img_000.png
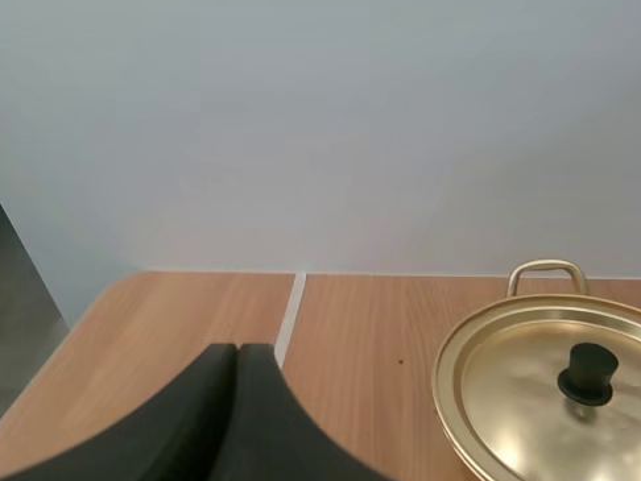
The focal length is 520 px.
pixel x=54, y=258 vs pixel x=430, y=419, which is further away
Pixel x=54, y=258.
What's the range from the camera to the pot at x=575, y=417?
281 mm.
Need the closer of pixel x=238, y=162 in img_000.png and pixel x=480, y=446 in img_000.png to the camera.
Pixel x=480, y=446 in img_000.png.
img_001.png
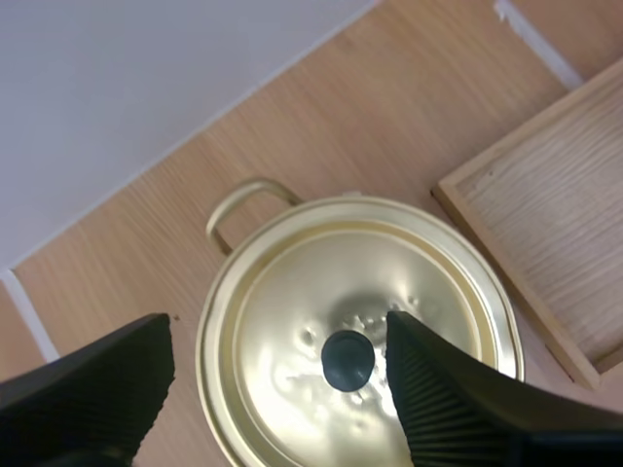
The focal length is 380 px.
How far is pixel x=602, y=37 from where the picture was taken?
275 mm.
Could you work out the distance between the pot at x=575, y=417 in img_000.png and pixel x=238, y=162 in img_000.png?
340 mm.
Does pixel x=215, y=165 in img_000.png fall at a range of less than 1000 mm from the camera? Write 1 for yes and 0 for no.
1
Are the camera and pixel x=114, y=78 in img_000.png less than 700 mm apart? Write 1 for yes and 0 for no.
1
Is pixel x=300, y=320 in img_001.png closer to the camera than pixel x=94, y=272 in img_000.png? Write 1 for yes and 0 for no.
1
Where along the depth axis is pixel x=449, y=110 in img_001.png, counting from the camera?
284 mm.
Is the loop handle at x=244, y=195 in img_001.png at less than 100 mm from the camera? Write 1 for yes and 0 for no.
0
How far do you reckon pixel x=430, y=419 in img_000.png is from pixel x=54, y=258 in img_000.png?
469 mm.
